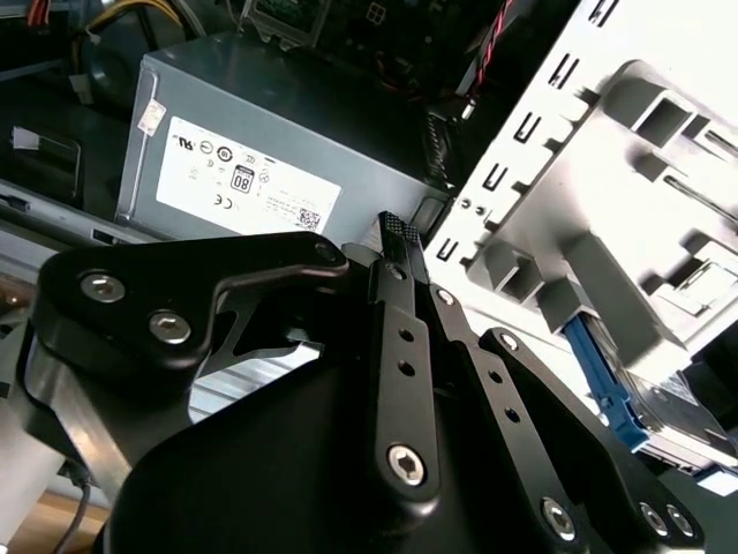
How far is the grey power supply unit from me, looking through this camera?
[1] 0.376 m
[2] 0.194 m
[2] 0.194 m
